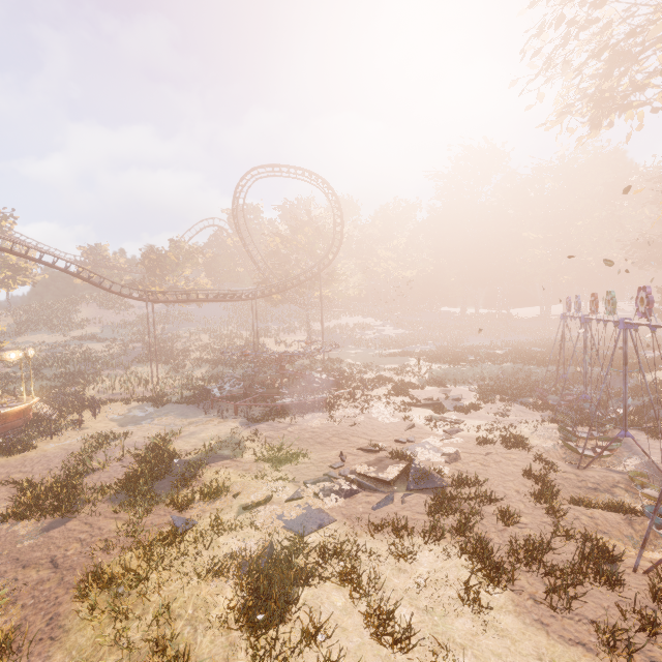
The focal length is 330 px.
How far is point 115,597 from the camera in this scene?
7.55 m

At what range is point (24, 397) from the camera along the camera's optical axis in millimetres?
22875

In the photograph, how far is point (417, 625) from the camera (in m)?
7.27

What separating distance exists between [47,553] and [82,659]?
4832mm

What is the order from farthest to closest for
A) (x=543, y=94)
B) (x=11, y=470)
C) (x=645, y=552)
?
(x=543, y=94) > (x=11, y=470) > (x=645, y=552)

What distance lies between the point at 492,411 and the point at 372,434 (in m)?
9.46

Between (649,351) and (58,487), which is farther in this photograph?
(649,351)

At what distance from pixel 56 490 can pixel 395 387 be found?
22.3 m

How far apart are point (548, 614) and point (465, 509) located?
13.1 ft

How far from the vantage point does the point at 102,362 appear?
39.0m

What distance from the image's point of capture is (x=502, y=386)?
90.0ft

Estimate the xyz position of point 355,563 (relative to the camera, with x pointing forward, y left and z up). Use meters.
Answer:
(9.15, -0.67, -6.42)

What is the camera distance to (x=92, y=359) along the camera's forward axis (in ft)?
131

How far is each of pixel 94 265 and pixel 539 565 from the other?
77290mm

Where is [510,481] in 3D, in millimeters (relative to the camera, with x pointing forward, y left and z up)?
(13023, -7061, -5922)

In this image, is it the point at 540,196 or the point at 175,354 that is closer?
the point at 175,354

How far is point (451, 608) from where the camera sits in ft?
25.0

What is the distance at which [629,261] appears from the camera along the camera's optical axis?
71000 millimetres

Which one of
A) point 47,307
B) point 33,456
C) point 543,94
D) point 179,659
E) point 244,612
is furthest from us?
point 47,307

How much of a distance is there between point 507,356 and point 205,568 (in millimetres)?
37136

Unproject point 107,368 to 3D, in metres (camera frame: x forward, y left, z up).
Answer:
(38.59, 26.11, -4.40)

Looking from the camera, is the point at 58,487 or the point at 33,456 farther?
the point at 33,456

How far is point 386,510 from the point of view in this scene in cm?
1148
